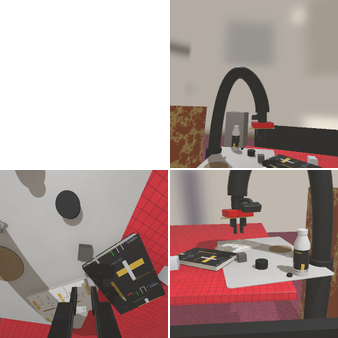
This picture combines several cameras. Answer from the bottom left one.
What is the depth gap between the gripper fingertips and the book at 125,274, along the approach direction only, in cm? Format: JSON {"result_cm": 8.7}
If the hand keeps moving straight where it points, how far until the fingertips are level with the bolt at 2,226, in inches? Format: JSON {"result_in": 3.7}
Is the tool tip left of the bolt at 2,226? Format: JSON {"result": false}
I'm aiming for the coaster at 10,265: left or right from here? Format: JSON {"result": "left"}
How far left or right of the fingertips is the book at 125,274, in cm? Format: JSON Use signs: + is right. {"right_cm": 11.1}
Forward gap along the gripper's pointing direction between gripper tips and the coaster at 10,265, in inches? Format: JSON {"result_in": 3.8}
